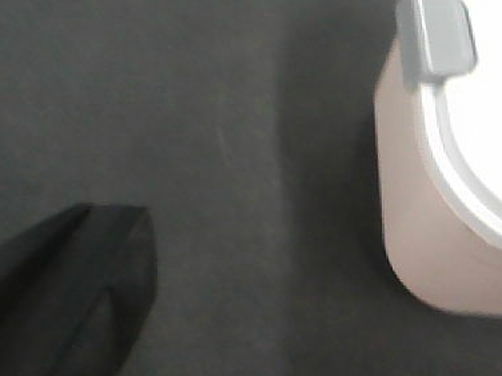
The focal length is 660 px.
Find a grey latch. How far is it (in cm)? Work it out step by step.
Location: (433, 23)
Edges: (400, 39), (469, 25)
Apparent size = √((469 - 400)² + (39 - 25)²) = 70 px
Physical size ≈ 3.7 cm
Depth = focal length × physical size / apparent size = 660 × 3.7 / 70 = 34.9 cm
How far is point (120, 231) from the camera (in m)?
0.107
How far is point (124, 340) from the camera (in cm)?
10.5
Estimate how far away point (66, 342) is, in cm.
8.3
